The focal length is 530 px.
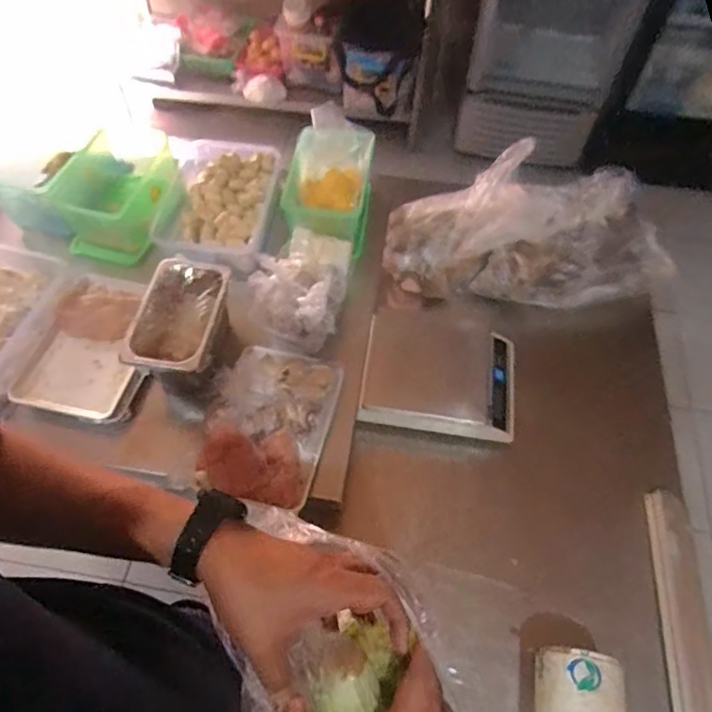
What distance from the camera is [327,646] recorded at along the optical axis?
0.397 metres

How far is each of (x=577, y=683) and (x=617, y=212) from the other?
2.333ft

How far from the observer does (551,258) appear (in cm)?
91.7

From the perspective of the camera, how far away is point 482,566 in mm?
724

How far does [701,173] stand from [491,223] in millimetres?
1665

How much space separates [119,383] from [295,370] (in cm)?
23.7

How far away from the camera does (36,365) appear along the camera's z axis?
716 millimetres

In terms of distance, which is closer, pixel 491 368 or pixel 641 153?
pixel 491 368

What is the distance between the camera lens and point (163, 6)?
2.285m

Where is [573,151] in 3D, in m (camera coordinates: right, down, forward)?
(0.956, -0.898, 2.330)

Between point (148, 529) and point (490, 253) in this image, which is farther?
point (490, 253)

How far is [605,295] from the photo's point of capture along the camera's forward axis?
0.902 meters

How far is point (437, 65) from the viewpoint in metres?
2.038

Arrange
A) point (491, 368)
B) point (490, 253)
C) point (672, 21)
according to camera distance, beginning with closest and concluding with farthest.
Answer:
point (491, 368) < point (490, 253) < point (672, 21)

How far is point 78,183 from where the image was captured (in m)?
0.932

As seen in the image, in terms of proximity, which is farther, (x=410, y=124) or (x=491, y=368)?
(x=410, y=124)

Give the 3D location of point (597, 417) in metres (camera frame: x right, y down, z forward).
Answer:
(0.369, 0.094, 0.809)

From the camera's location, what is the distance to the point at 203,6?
2270 millimetres

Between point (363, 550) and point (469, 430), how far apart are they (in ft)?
1.283

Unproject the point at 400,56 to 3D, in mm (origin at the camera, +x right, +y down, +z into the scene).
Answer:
(167, -1125, 1991)

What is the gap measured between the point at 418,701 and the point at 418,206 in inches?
30.03

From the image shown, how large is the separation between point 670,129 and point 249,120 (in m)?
1.645

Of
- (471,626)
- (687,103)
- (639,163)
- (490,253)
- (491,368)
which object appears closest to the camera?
(471,626)
